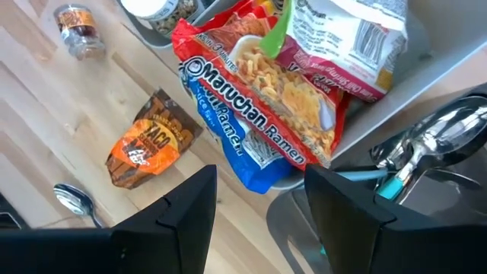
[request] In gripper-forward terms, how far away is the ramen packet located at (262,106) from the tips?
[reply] Approximately 61 mm
